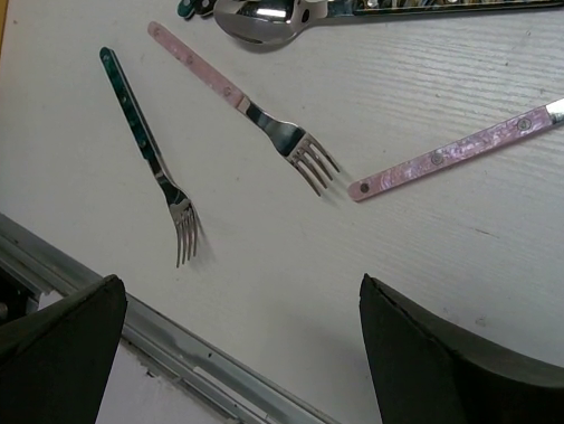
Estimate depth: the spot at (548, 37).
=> roughly 242 mm
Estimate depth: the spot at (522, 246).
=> roughly 247 mm
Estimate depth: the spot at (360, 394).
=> roughly 291 mm
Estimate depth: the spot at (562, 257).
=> roughly 238 mm
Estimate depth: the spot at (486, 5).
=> roughly 249 mm
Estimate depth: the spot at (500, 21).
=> roughly 252 mm
